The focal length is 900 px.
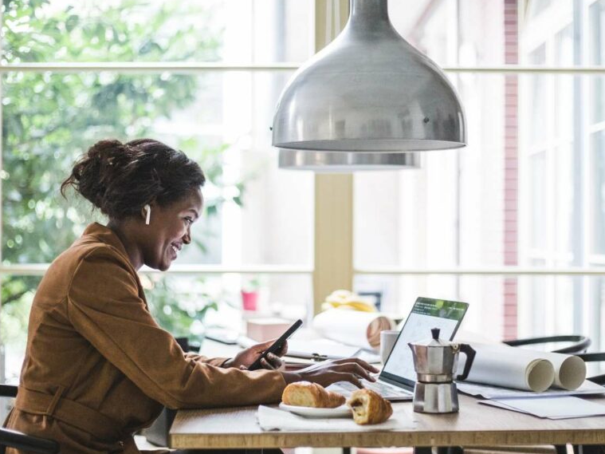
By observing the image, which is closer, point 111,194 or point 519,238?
point 111,194

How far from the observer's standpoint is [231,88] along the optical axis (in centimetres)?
391

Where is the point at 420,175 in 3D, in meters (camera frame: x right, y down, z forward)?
(0.92, -0.40, 7.08)

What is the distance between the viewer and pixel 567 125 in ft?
13.4

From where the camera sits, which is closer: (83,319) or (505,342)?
(83,319)

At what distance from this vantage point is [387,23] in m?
2.07

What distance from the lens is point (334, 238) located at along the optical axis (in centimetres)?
374

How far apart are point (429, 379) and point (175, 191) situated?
2.77 ft

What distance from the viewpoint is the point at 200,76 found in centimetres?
391

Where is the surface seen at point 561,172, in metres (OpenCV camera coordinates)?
(1.20, -0.25, 4.19)

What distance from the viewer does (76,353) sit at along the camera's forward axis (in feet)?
6.88

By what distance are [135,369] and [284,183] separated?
6.88 feet

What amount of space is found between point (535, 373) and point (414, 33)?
13.6 ft

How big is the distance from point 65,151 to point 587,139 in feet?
7.54

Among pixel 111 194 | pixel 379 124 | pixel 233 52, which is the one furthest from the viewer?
pixel 233 52

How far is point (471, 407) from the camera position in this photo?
198 centimetres

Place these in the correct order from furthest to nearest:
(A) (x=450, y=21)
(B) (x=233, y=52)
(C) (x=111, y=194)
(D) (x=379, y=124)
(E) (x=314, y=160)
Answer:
(A) (x=450, y=21) → (B) (x=233, y=52) → (E) (x=314, y=160) → (C) (x=111, y=194) → (D) (x=379, y=124)

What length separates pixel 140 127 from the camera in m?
3.99

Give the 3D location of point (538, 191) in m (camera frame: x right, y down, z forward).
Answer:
(1.18, -0.18, 4.55)

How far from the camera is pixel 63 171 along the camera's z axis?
3.97 meters

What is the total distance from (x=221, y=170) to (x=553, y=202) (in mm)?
1612

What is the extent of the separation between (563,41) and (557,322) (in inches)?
53.3

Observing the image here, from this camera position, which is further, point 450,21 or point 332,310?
point 450,21
